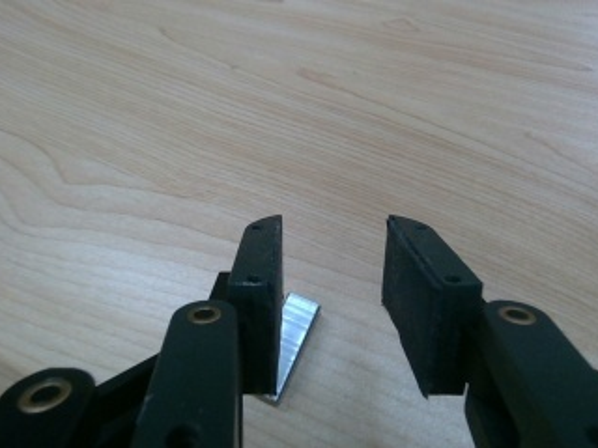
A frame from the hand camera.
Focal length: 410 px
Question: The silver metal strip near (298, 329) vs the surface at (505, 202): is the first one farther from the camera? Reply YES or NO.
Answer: NO

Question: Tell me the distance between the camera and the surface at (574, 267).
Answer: I'd estimate 158 mm.

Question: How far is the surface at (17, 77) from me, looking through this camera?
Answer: The surface at (17, 77) sits about 222 mm away.

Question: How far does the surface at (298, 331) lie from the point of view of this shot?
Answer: 140 mm or so.

